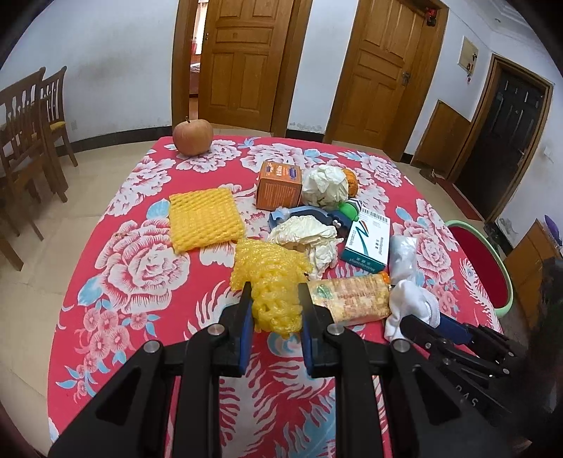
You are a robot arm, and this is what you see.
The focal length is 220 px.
**Is the red flowered tablecloth at (x=141, y=282) at a shallower depth than the apple at (x=193, y=136)? Return JSON.**
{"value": true}

**Is the orange box at (x=280, y=185) at a shallower depth than the point at (x=101, y=187)? Return JSON.**
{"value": true}

**Is the point at (x=164, y=237) at a shallower depth than the point at (x=182, y=90)? Return JSON.**
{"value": true}

**Is the point at (x=209, y=57) at a shallower depth than the point at (x=419, y=235)? Return JSON.**
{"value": false}

**Is the point at (x=144, y=125) at a shallower depth than the point at (x=310, y=339)? Return JSON.**
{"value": false}

**What's the spatial distance between the point at (x=101, y=187) and the apple at (x=193, y=136)? Measure in inches. Roughly is fine. Return JSON.**
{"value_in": 51}

**Q: distance between the red flowered tablecloth at (x=141, y=282) and the orange box at (x=280, y=185)? Measure in inches. Roughly is fine. Return JSON.**
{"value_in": 7}

